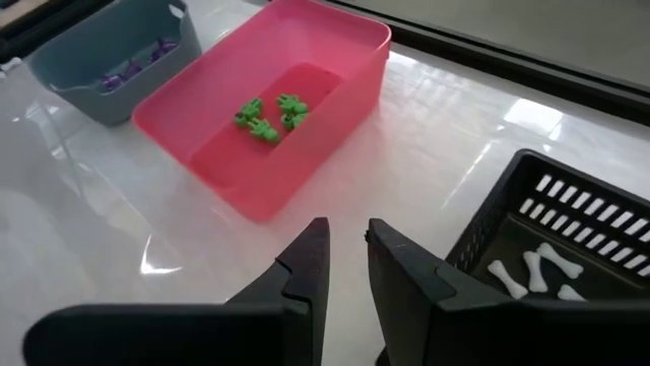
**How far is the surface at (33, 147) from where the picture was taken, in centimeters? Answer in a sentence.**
From where the picture was taken, the surface at (33, 147) is about 34.8 cm away.

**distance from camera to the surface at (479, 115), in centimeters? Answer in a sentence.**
From the look of it, the surface at (479, 115) is 28.4 cm from the camera.

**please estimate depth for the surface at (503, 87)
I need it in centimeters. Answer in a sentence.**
From the viewpoint of this photo, the surface at (503, 87) is 29.6 cm away.

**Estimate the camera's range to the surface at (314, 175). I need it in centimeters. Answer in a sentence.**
The distance between the lens and the surface at (314, 175) is 27.6 cm.

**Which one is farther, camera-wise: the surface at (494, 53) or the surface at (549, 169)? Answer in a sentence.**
Of the surface at (494, 53) and the surface at (549, 169), the one with the larger depth is the surface at (494, 53).

